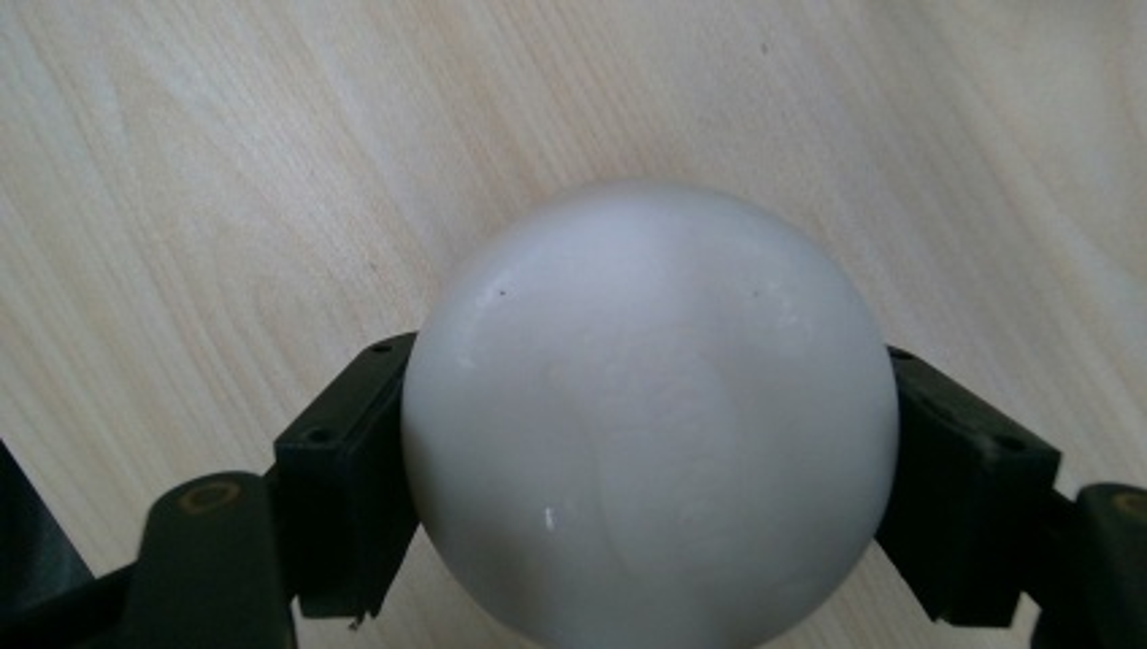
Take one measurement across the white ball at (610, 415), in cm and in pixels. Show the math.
True span: about 6.2 cm
Endpoints: (404, 415), (896, 415)
Span in pixels = 896 - 404 = 492 px
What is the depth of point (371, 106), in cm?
12.4
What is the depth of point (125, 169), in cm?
12.6
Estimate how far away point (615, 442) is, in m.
0.067
